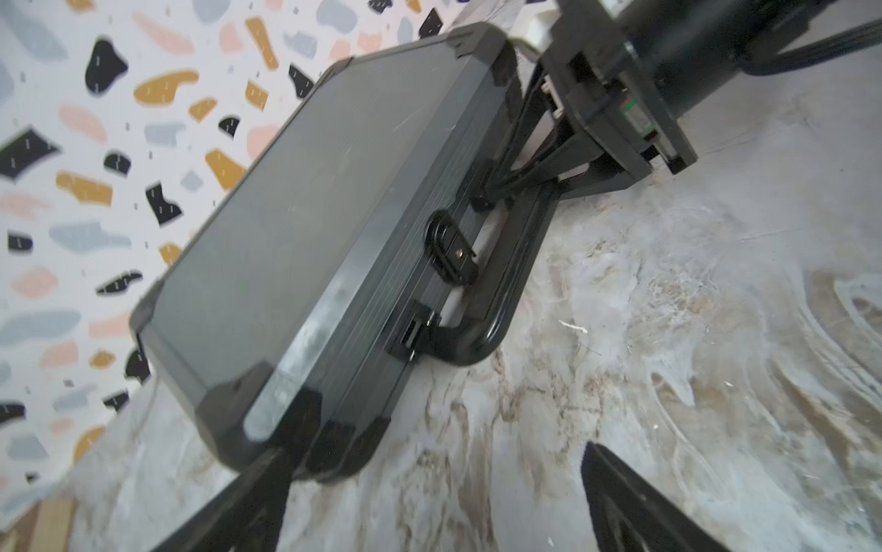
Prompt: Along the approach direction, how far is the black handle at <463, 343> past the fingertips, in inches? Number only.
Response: 3.0

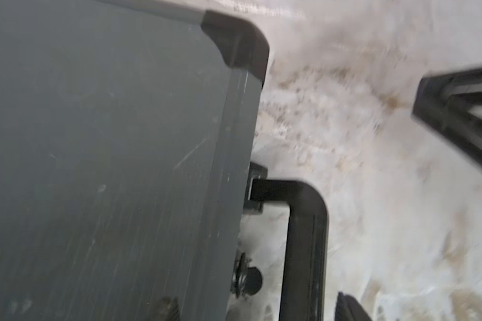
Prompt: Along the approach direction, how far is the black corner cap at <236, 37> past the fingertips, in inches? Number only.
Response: 6.3

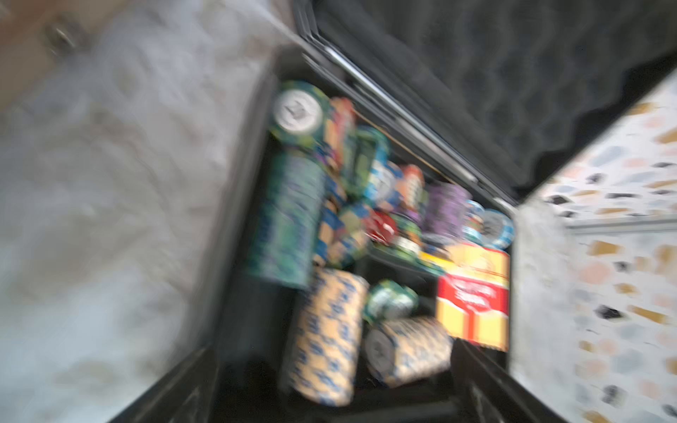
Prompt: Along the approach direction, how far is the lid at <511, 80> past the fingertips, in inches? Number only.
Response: 6.5

